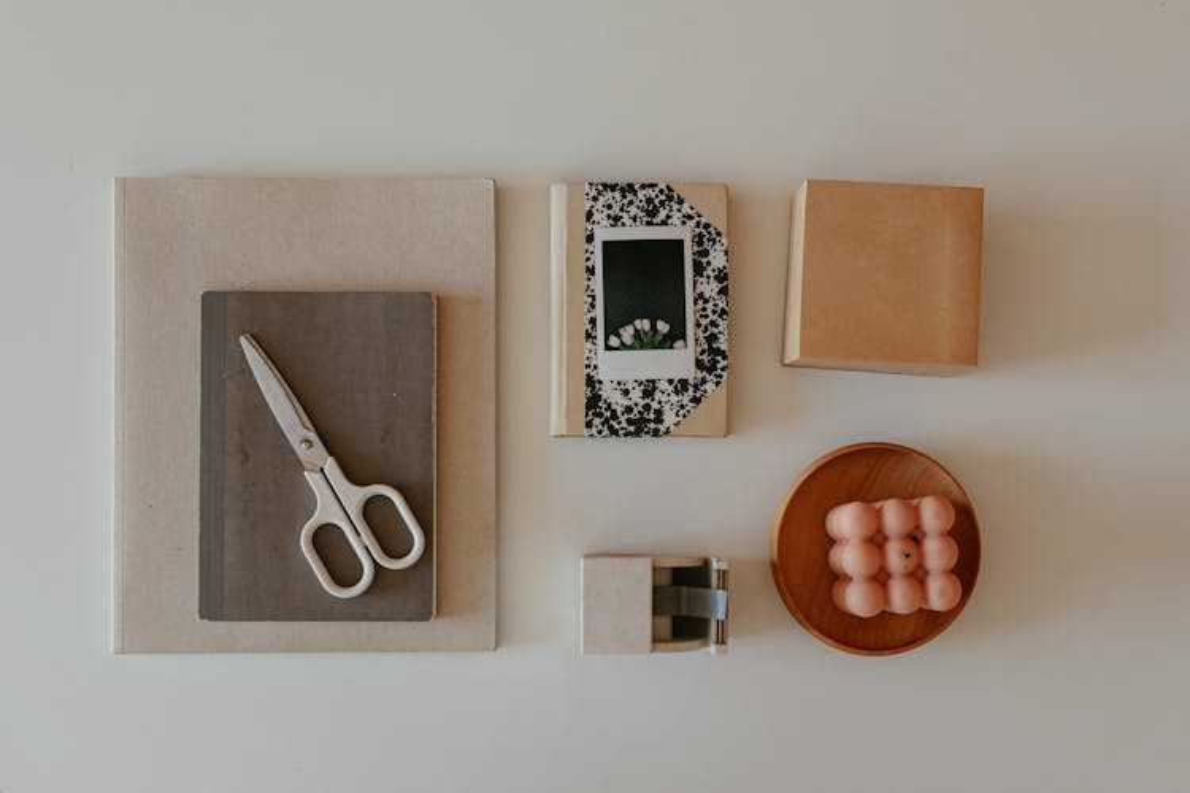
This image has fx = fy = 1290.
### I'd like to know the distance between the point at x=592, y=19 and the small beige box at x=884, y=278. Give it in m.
Approx. 0.22 m.

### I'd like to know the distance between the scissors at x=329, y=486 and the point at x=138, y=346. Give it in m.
Approx. 0.14 m.

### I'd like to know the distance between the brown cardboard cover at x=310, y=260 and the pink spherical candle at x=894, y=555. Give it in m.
Approx. 0.36 m.

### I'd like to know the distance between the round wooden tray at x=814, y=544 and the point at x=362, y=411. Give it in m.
Approx. 0.27 m.

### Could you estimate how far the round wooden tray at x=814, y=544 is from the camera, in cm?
Approx. 73 cm.

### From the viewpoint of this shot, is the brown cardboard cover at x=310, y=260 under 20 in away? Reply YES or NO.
NO.

